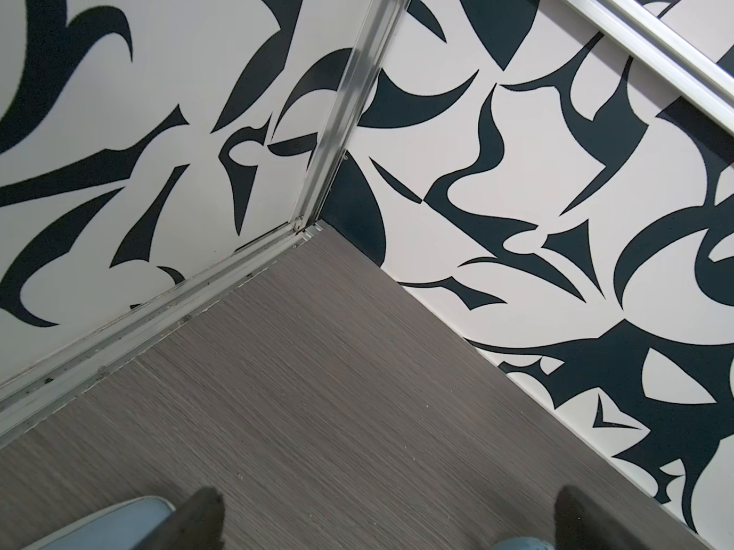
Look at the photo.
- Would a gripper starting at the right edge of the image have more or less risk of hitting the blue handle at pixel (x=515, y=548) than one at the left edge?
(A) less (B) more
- (B)
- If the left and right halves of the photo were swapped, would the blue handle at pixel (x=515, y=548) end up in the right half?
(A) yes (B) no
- (B)
